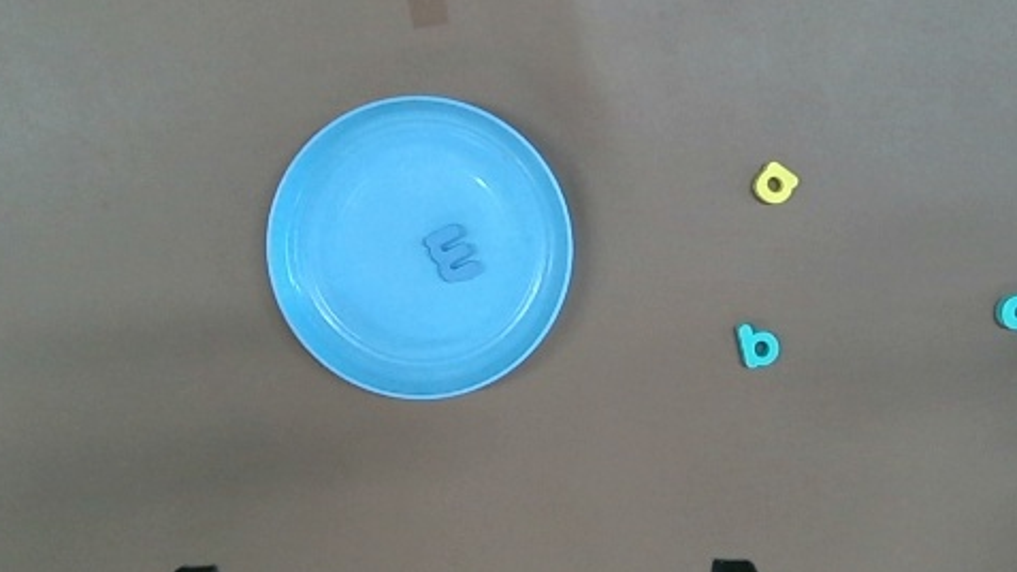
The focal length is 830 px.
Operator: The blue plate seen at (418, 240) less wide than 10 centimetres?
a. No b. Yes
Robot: a
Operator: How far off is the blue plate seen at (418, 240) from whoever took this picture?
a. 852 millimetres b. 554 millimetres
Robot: b
